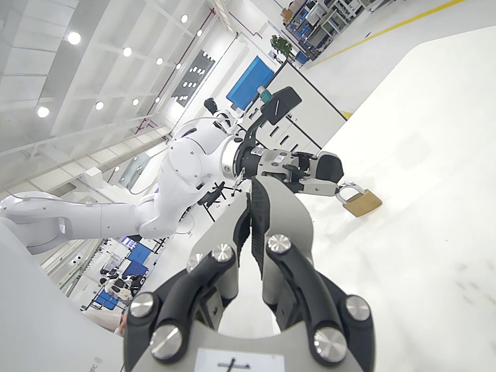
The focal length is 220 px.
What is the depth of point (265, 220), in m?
0.104
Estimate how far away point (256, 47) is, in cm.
553.2
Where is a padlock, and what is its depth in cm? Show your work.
Pixel: (365, 202)
Edge pixels: (347, 210), (365, 189)
Size in pixels = √((365 - 347)² + (210 - 189)²) = 28 px
Physical size ≈ 4.0 cm
Distance from the camera = focal length × physical size / size in pixels = 220 × 4.0 / 28 = 31.4 cm
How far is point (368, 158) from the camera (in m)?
0.398
